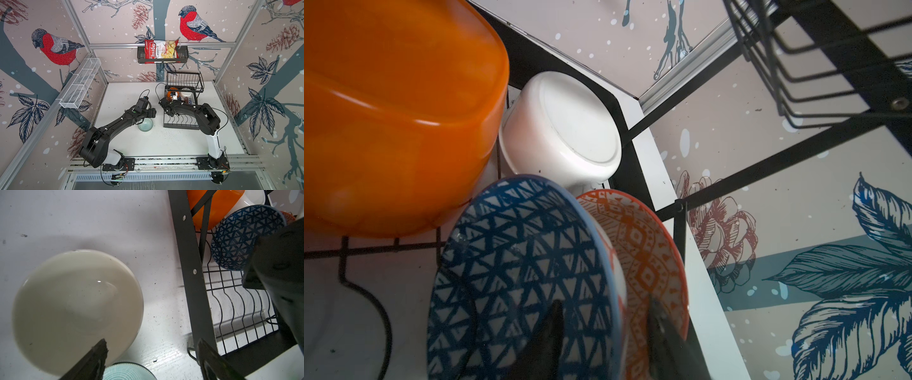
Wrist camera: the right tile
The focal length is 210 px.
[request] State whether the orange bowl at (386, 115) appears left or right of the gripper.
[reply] Left.
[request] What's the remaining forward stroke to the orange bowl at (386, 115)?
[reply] 0.009 metres.
